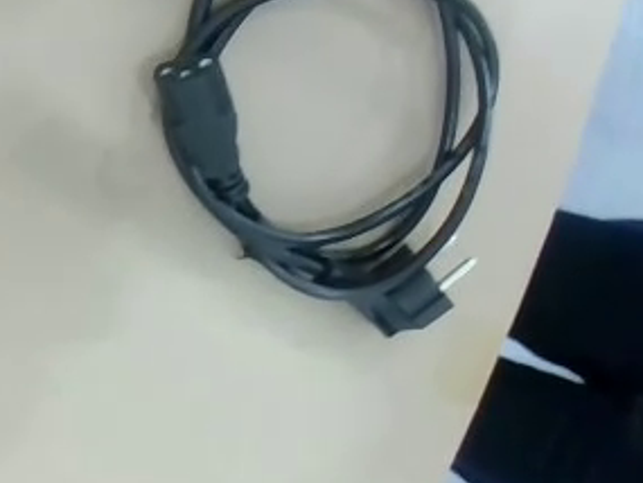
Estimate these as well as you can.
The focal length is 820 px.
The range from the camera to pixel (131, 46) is 29.0 cm.
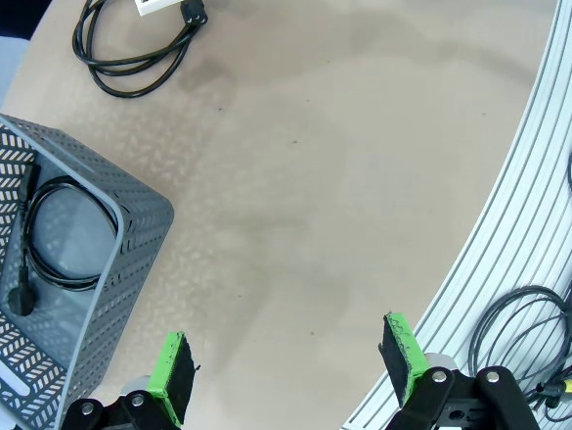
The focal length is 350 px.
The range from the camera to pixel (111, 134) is 35.0 cm.
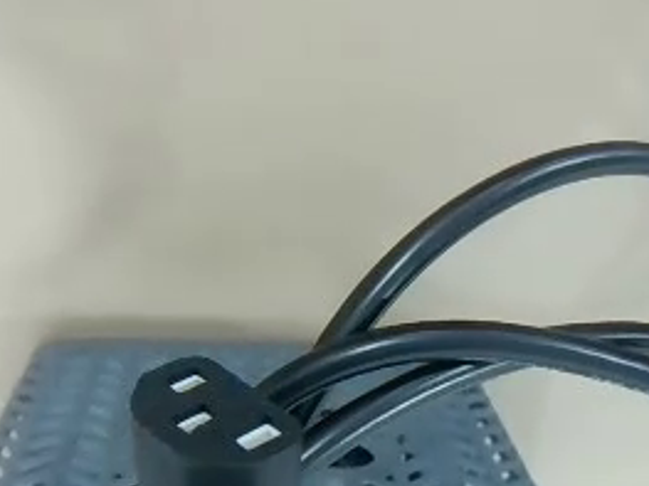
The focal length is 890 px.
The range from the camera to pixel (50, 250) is 35.8 cm.
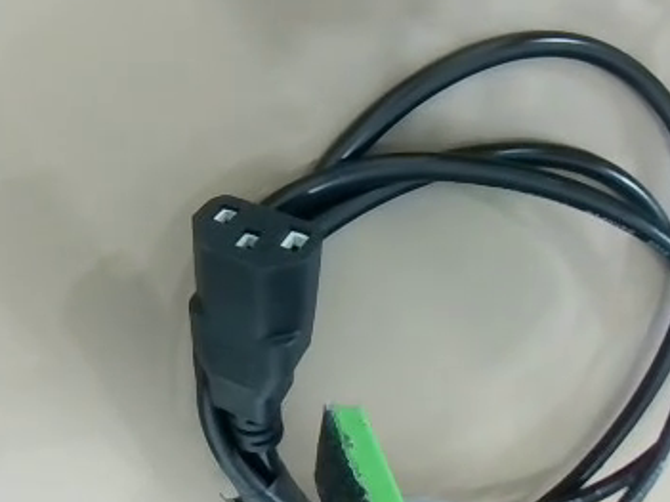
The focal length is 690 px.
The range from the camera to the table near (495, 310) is 18.2 cm.
